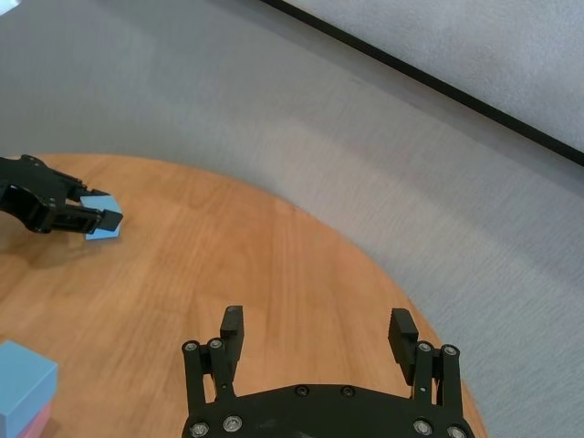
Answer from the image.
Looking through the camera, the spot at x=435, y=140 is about 18 inches away.
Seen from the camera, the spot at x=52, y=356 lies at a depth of 10 inches.
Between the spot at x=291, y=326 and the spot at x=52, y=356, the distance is 8 inches.
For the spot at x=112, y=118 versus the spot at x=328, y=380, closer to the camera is the spot at x=328, y=380.
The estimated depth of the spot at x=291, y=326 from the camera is 14 inches.
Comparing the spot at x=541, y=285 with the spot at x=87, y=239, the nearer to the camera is the spot at x=87, y=239.
